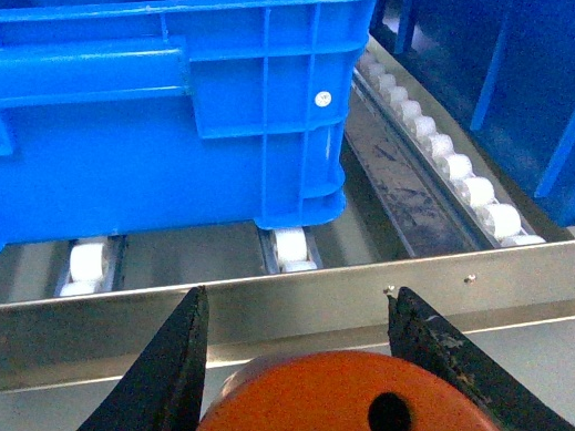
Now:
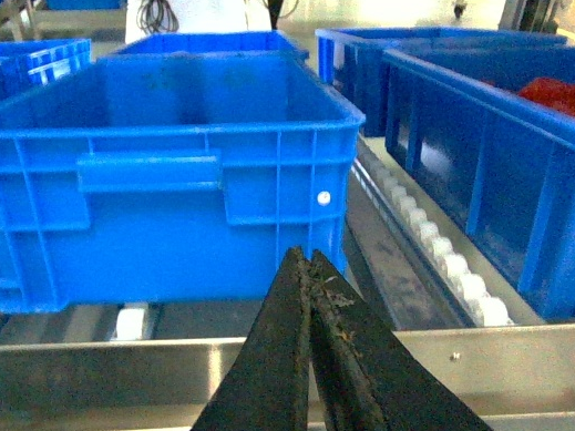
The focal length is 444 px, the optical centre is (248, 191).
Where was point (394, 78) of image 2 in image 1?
out of view
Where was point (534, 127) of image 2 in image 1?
out of view
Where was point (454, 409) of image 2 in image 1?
on the gripper
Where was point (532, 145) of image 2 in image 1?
out of view
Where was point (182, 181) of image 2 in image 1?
[133, 84]
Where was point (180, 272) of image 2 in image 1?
[142, 199]
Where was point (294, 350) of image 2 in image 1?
on the gripper
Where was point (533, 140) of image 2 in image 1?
out of view
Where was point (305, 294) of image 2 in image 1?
on the gripper
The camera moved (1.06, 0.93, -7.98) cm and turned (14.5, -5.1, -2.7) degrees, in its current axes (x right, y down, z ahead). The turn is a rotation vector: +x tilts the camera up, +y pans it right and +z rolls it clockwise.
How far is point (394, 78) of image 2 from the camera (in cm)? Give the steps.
In image 1: out of view, so can't triangulate
Estimated depth ≈ 69.0 cm
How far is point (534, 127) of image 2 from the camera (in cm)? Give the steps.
In image 1: out of view, so can't triangulate
Estimated depth ≈ 34.9 cm
